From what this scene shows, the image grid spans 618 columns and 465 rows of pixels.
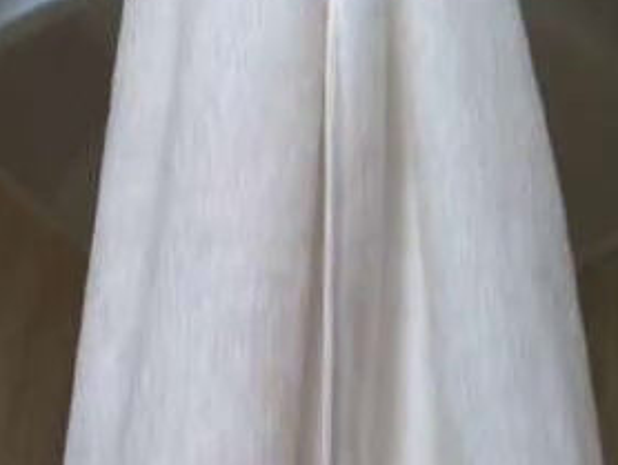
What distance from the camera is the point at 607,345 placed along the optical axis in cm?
107.5

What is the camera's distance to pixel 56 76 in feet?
3.080

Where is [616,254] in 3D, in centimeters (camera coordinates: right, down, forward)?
(43.3, 2.9, 112.4)

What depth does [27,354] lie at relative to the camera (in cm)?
98.8

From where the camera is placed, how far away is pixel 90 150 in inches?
39.52

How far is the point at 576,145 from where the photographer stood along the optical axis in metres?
1.050

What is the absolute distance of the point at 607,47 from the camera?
0.471m

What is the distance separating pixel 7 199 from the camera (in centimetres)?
103.3

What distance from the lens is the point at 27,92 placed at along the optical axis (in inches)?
37.50

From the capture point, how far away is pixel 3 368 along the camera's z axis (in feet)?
3.112
